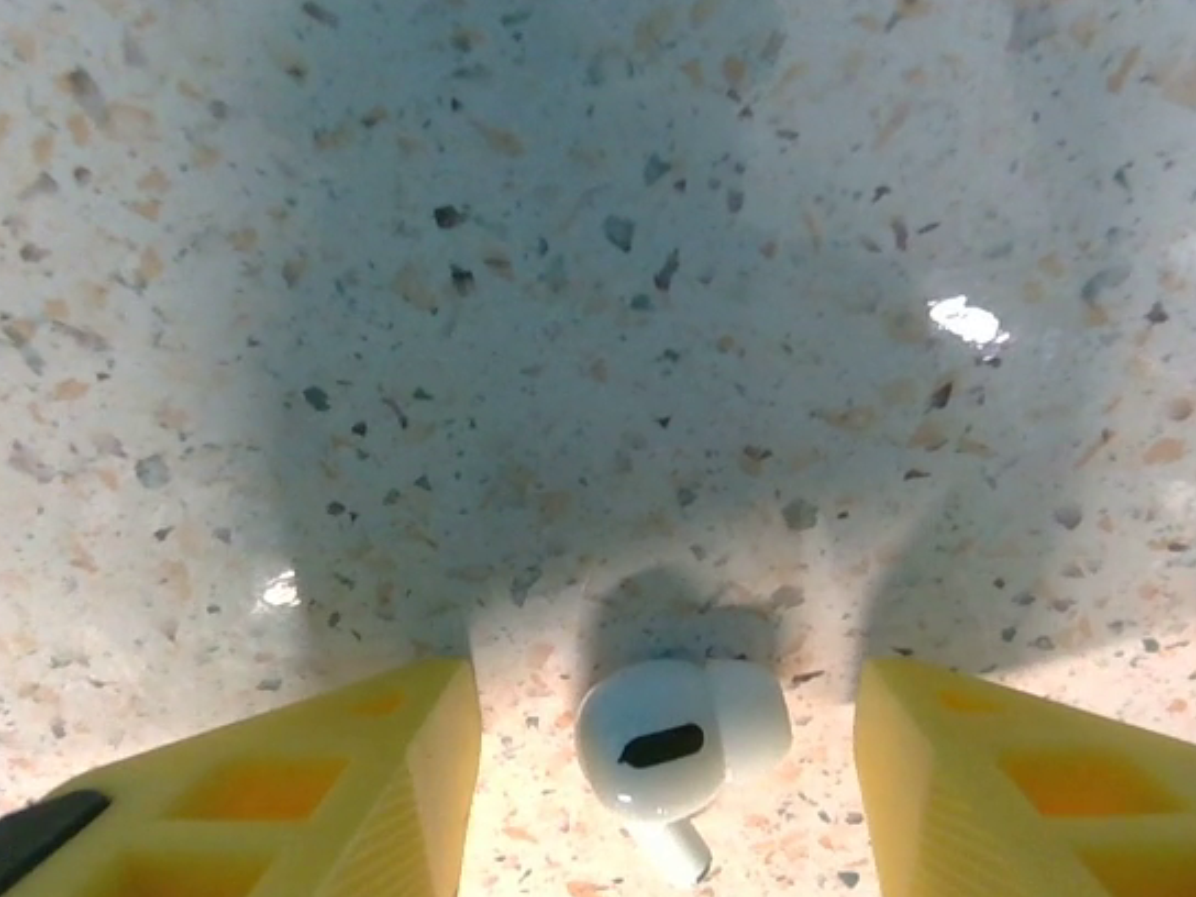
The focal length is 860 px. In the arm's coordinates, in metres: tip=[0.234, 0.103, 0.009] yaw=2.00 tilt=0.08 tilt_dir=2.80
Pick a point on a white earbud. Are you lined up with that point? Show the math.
White earbud: pixel (673, 726)
Spot straight below the gripper: (666, 702)
Offset right in the picture ≈ 0.000 m
Offset up in the picture ≈ 0.004 m
Picture right, in the arm's axes = (cos(yaw), sin(yaw)) = (cos(2.00), sin(2.00)) = (-0.416, 0.909)
Picture up, in the arm's axes = (-sin(yaw), cos(yaw)) = (-0.909, -0.416)
Move = offset right * picture right + offset up * picture up = 0.000 * (-0.416, 0.909) + 0.004 * (-0.909, -0.416) = (-0.004, -0.002) m
Target = tip + move = (0.234, 0.103) + (-0.004, -0.002) = (0.230, 0.101) m
Length of the move = sqrt((-0.004)^2 + (-0.002)^2) = 0.004 m
Lined up (within 0.02 m)? 0.004 < 0.02, so yes
